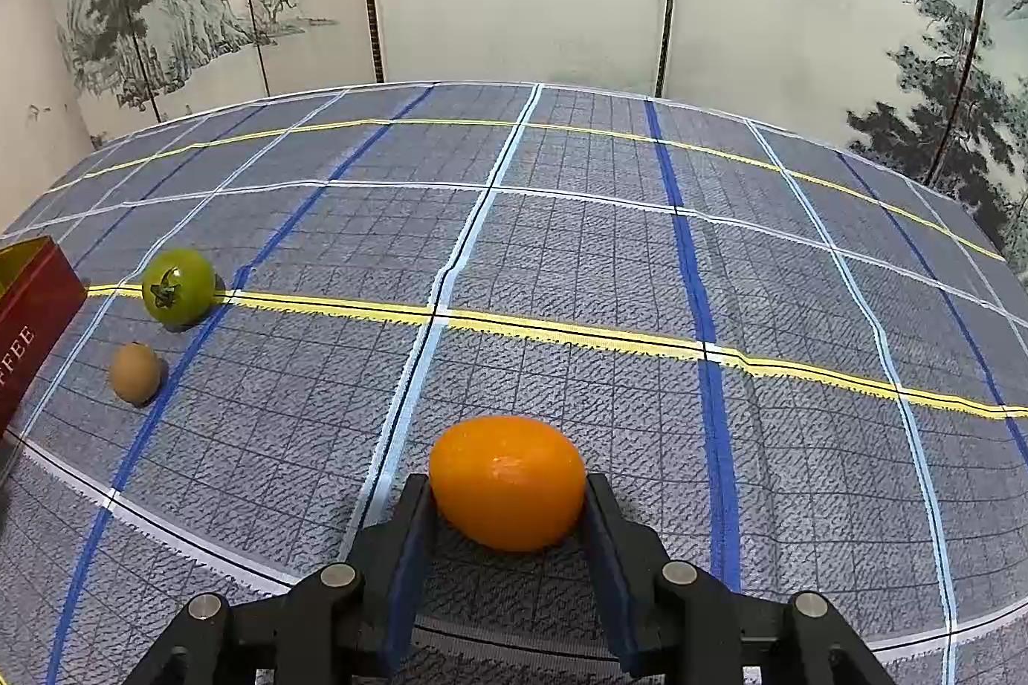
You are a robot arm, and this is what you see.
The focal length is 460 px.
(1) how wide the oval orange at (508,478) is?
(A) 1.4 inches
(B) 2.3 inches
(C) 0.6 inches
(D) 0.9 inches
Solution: A
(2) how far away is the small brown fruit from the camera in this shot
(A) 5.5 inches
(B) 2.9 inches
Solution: A
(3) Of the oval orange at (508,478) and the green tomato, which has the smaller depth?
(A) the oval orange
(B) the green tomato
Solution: A
